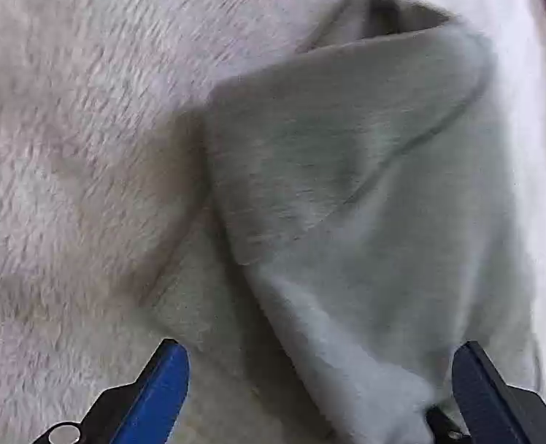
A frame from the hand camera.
1. The fleecy white blanket at (13, 111): less than 30 centimetres from camera?
yep
2. If you stretched a string from the fleecy white blanket at (13, 111) straight to pixel (133, 372), how long would it be? Round it. Say it as you would aloud.
nine centimetres
3. Give me the difference in range between pixel (231, 371) and pixel (13, 399), the first being farther. Round it. Say it as you would aloud.
six centimetres
4. Distance from pixel (189, 169) to pixel (211, 32)? Round it. Say it as you would aloud.
five centimetres
5. I want to know how far pixel (231, 371) is from pixel (261, 88). Round it. Say it as you would aloud.
eleven centimetres
6. camera to pixel (261, 88) longer than camera to pixel (398, 13)?
nope
